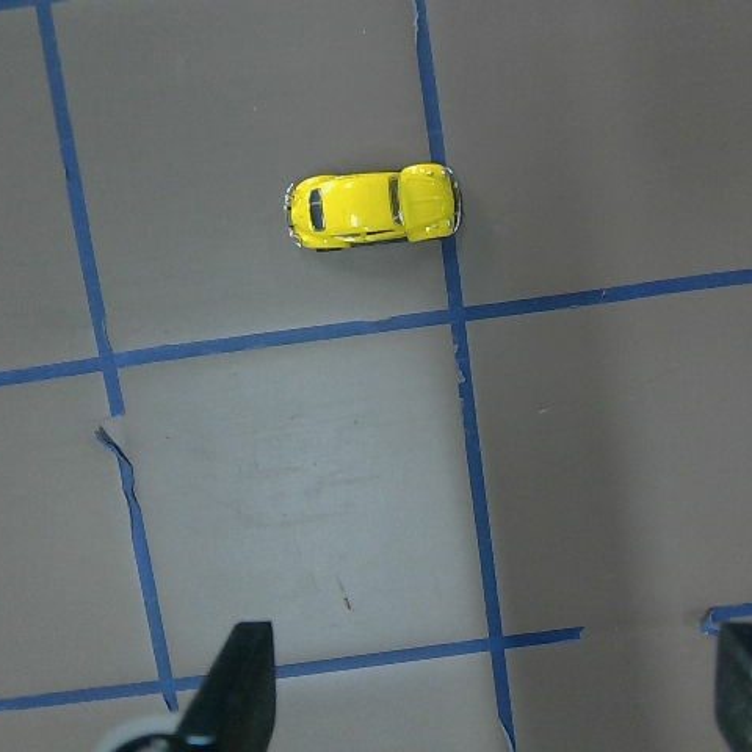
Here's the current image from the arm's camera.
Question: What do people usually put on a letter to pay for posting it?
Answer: A postage stamp

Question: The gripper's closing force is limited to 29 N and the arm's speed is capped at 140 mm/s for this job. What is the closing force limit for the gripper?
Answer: 29 N

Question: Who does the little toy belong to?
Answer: I can't tell from the photo who owns it.

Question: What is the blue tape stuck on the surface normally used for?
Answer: Tape like that is normally used for masking off areas when painting or for marking out lines.

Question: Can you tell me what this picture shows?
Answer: A yellow toy car sits on a grey surface marked with a grid of blue tape, with dark gripper fingers at the bottom edge.

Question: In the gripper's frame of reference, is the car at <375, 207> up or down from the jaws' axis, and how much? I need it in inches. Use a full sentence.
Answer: For the arm to point straight at the car at <375, 207>, its up/down shift in the gripper's own frame is 5.1 inches up.

